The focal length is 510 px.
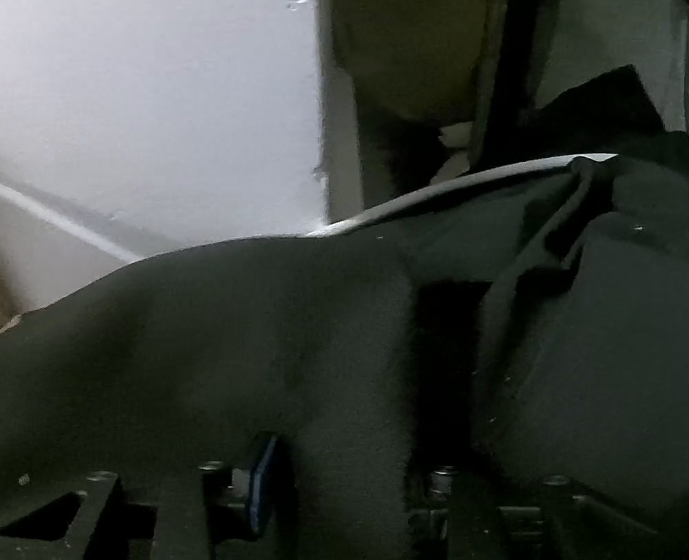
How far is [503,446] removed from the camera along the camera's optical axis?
0.168m

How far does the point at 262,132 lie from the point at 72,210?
0.347ft

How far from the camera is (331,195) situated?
9.14 inches

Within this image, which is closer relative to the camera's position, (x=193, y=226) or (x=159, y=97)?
(x=159, y=97)

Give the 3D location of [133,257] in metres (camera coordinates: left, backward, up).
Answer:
(0.107, -0.245, 0.013)

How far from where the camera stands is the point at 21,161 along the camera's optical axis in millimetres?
205

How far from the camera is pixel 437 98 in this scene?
1.366ft

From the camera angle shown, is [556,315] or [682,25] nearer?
[556,315]

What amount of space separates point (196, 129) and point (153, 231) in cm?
6.2

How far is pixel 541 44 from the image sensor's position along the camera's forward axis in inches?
12.48

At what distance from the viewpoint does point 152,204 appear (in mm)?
228

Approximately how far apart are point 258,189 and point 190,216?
37 mm

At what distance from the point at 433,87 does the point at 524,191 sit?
0.754ft

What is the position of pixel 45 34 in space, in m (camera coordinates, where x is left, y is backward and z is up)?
(0.120, -0.164, 0.103)

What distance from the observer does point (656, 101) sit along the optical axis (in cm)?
29.3

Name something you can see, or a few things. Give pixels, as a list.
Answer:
- black knit garment [218,339]

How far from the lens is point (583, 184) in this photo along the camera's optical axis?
0.212 meters

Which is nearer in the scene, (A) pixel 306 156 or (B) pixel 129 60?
(B) pixel 129 60
